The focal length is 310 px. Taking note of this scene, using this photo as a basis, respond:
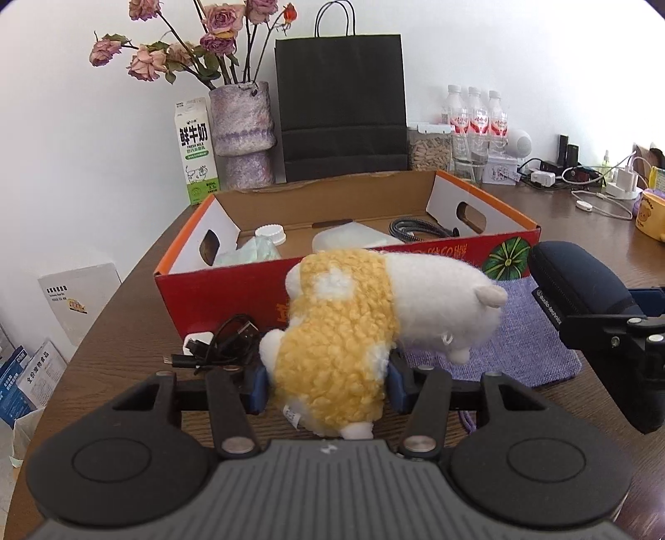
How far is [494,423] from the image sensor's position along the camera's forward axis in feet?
0.20

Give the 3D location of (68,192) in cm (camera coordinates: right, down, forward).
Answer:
(-77.6, -25.5, 65.2)

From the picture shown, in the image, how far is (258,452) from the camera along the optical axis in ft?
0.19

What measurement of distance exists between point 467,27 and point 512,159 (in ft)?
1.23

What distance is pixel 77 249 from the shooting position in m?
0.75

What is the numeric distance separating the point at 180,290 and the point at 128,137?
2.231 ft

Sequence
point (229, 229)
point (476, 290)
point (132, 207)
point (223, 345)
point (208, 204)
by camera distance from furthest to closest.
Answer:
point (132, 207) > point (229, 229) > point (208, 204) > point (223, 345) > point (476, 290)

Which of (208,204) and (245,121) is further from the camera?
(245,121)

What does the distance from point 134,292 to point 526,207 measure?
0.65 meters

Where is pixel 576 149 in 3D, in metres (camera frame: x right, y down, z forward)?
(0.744, -0.388, 0.655)

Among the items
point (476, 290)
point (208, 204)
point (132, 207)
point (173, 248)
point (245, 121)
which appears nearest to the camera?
point (476, 290)

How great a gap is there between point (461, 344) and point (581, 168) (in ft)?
3.13

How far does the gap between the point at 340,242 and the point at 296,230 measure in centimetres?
15.3

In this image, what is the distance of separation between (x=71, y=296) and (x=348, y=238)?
107.7cm

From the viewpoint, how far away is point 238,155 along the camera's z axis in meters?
0.58

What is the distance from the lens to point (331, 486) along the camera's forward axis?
0.155ft

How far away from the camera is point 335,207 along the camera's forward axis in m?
0.44

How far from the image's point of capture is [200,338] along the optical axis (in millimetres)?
233

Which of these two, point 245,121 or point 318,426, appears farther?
point 245,121

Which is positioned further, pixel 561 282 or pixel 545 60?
pixel 545 60

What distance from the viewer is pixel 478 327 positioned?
14.0 centimetres

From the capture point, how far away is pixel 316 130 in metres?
0.57

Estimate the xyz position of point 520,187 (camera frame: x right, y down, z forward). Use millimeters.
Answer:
(445, -210, 604)
